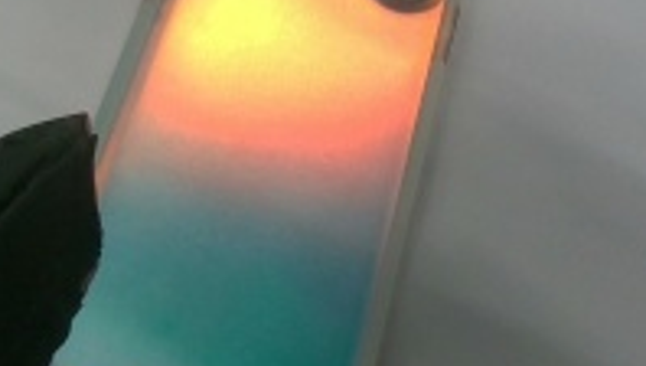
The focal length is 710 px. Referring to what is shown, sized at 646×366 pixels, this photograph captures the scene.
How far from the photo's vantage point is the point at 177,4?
176mm

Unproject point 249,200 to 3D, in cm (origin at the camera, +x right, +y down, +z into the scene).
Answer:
(-1.7, 0.4, 16.5)

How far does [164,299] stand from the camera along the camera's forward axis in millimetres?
159

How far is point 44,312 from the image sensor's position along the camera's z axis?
0.077 m

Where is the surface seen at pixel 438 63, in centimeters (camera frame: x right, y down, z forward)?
(2.9, -3.0, 17.5)

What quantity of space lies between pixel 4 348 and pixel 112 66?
11.3 centimetres

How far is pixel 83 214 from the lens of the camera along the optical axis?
0.281ft

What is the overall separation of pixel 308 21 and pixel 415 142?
1.61 inches

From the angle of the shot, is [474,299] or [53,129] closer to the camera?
[53,129]

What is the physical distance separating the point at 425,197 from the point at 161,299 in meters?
0.064

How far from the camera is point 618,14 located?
180mm

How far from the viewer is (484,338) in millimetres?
160

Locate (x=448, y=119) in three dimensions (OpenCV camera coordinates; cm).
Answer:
(3.0, -1.6, 17.2)

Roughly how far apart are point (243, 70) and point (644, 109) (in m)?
0.099

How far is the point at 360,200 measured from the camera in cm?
16.6

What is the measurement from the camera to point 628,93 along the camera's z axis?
0.574 ft

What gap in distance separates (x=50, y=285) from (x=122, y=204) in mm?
88

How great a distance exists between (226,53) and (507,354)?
95 mm

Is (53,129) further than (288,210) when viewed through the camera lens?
No

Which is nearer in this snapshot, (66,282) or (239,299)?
(66,282)

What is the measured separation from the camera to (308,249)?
163mm
